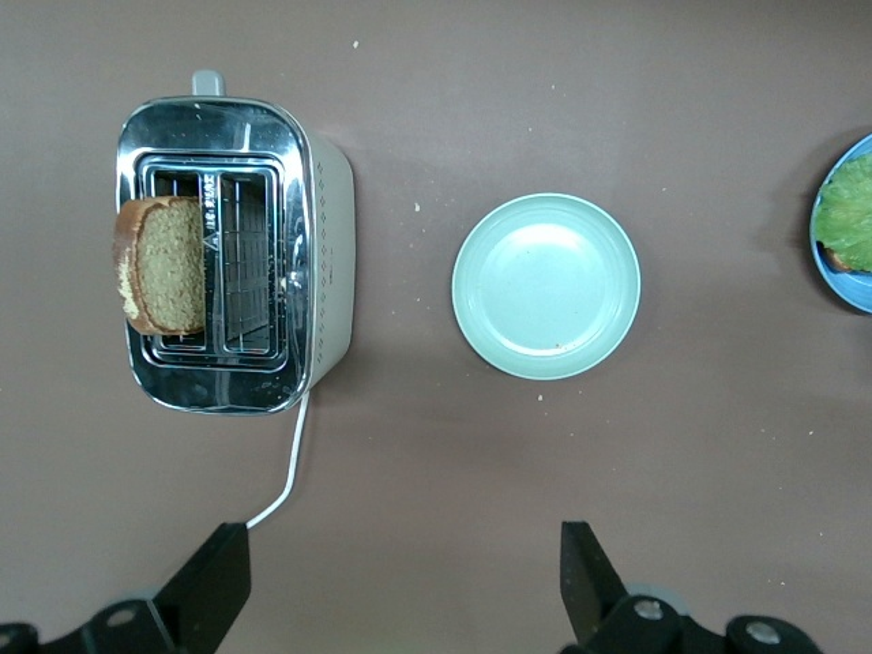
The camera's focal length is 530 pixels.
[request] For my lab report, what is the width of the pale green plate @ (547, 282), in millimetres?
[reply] roughly 200 mm
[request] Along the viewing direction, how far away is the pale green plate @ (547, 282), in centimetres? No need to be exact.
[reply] Roughly 57 cm from the viewpoint.
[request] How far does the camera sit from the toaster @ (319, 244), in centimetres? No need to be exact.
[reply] Roughly 42 cm from the viewpoint.
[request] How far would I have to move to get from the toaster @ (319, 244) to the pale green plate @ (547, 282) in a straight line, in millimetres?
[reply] approx 262 mm
